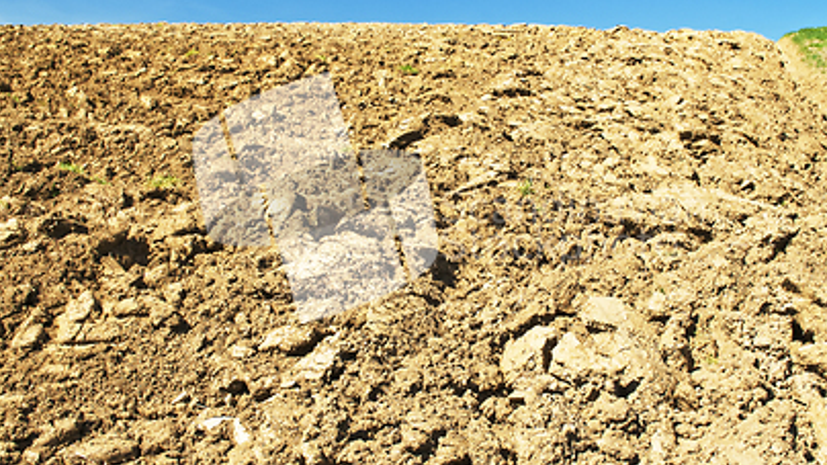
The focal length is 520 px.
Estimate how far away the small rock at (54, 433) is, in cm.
428.9
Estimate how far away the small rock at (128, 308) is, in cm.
510.2
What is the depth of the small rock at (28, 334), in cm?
484.0
